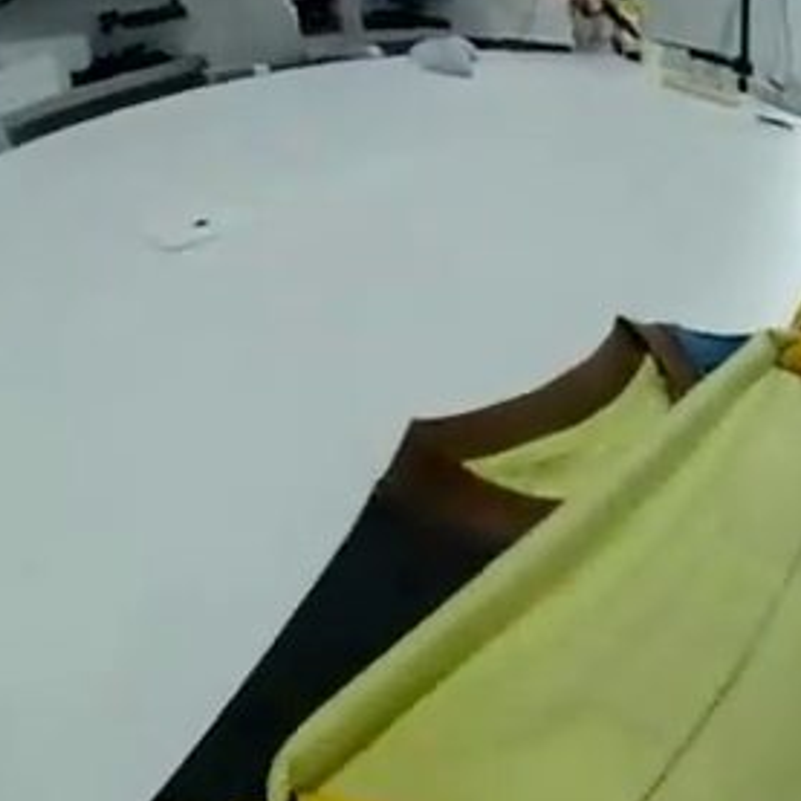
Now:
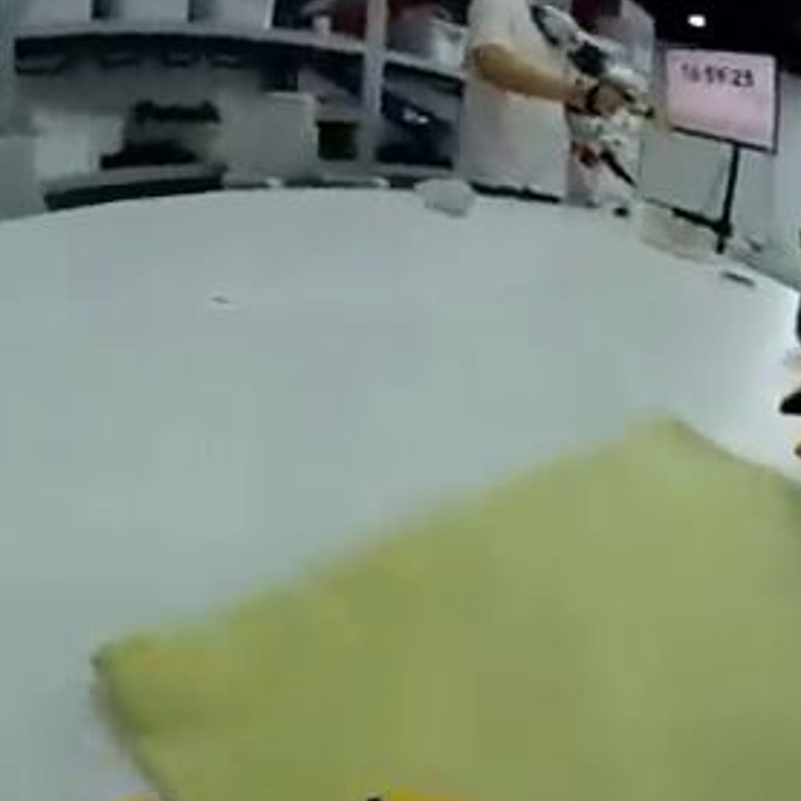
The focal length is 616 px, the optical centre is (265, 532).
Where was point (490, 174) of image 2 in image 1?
[489, 28]
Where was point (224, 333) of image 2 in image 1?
[213, 269]
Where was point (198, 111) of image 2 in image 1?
[164, 10]
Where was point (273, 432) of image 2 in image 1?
[285, 411]
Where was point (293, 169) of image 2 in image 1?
[277, 51]
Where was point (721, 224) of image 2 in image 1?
[740, 63]
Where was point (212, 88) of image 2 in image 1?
out of view
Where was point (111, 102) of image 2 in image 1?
[70, 19]
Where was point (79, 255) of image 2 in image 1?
[45, 194]
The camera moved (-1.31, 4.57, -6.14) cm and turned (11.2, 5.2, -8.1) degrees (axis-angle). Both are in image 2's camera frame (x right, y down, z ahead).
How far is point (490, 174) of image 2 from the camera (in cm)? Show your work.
Same point in image 1: (489, 28)
Lens distortion: too large to triangulate
Depth by eye ≈ 137.0 cm
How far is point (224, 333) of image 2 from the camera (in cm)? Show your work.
Same point in image 1: (213, 269)
Lens distortion: too large to triangulate
Depth by eye ≈ 38.2 cm
